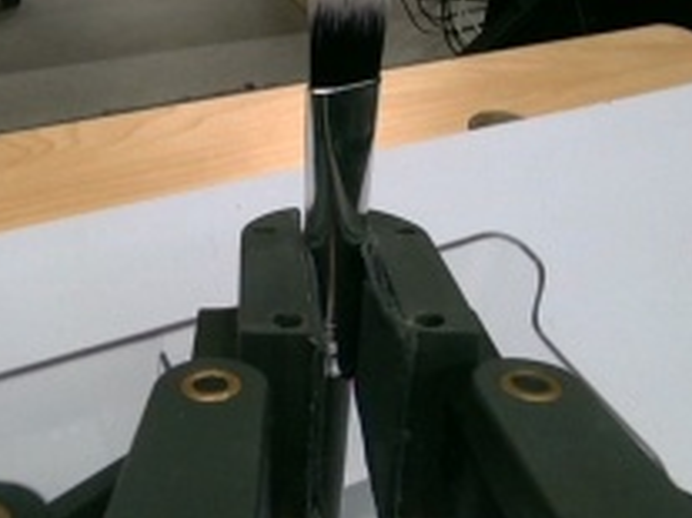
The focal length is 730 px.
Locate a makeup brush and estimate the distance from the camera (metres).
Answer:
(342,145), 0.092 metres

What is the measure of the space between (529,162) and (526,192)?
0.027 meters

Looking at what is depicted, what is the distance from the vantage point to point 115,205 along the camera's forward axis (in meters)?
0.332

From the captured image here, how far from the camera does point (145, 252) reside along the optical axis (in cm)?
28.5

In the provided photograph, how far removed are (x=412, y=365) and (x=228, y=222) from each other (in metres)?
0.236

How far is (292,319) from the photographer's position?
84 mm

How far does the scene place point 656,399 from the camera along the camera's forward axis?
0.927 feet

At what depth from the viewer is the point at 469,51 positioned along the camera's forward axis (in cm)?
150.0

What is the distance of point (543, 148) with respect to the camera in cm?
39.5

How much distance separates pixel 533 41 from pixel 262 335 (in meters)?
1.520

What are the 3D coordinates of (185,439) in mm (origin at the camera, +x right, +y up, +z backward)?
(-14, -16, -64)

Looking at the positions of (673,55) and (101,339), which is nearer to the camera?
(101,339)

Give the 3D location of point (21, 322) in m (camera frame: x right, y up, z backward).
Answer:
(-0.117, -0.023, -0.250)

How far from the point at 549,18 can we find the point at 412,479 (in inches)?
59.13

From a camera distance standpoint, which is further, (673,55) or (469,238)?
(673,55)

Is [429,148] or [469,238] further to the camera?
[429,148]

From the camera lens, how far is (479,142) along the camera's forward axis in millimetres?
390

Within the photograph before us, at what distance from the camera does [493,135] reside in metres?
0.396
